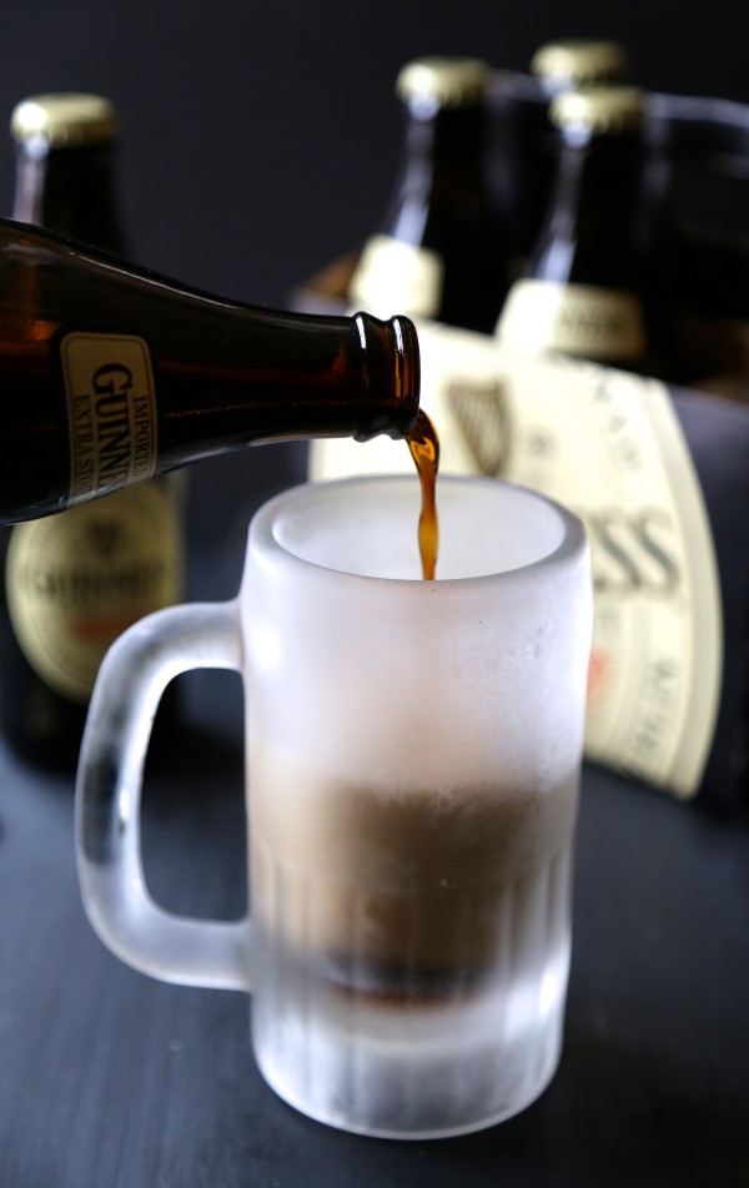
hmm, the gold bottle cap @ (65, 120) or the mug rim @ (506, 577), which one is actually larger mug rim
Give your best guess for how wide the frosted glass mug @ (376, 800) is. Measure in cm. 12.0
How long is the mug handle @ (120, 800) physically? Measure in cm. 8.9
